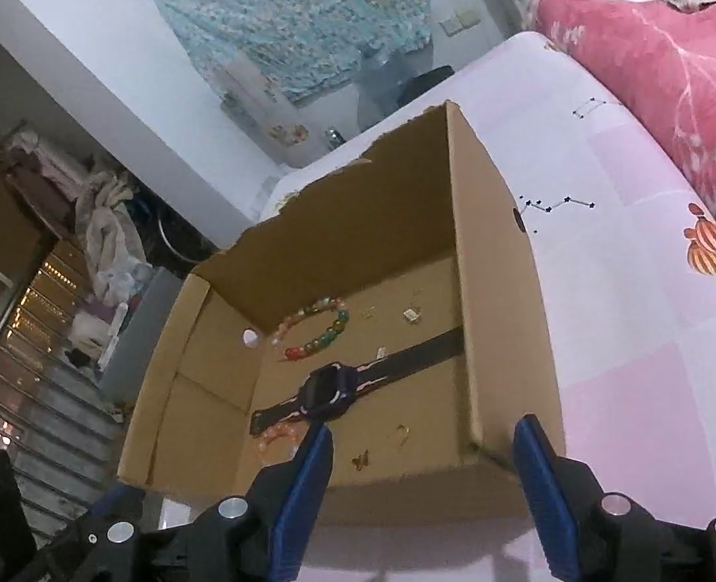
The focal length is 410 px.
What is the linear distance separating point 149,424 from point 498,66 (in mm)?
589

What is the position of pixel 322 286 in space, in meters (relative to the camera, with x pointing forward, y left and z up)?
(0.380, 0.033, 0.005)

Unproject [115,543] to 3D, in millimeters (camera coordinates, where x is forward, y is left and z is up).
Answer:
(61, 53, -49)

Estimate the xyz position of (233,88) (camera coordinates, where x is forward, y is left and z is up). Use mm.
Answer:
(1734, 627, 981)

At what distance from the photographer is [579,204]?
0.254 m

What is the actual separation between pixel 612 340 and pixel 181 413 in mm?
339

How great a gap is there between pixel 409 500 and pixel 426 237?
22.2 centimetres

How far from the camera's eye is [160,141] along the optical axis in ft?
5.047

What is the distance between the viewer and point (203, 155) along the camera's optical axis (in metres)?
1.721

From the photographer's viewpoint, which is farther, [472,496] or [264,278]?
[264,278]

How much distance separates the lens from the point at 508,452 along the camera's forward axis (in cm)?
10.5

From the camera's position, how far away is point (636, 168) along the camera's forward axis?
23.1cm

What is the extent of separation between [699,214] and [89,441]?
2.822 metres

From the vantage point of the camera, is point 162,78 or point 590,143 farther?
point 162,78

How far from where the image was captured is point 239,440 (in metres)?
0.365

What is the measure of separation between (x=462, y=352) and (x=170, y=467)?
0.850 feet

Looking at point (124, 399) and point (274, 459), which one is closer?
point (274, 459)

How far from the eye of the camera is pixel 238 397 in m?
0.381

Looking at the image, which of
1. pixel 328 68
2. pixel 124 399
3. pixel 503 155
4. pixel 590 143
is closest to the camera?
pixel 590 143

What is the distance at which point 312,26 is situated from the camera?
5.382 ft

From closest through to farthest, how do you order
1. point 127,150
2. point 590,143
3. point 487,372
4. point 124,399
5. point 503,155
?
point 487,372 < point 590,143 < point 503,155 < point 124,399 < point 127,150

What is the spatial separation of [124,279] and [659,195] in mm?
1880

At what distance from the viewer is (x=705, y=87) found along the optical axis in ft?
0.640
